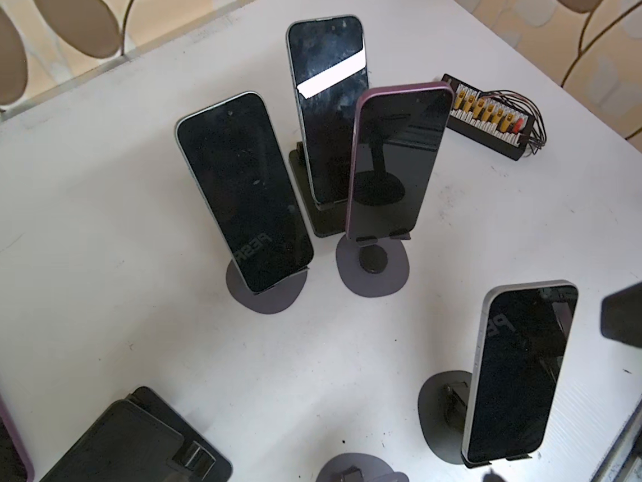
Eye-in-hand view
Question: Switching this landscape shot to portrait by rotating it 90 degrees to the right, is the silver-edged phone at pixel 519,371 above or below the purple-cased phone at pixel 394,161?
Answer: below

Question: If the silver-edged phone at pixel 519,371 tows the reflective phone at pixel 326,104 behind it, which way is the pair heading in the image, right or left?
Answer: right

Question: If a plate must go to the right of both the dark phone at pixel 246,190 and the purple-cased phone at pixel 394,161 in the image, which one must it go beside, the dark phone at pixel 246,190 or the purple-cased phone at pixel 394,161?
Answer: the purple-cased phone

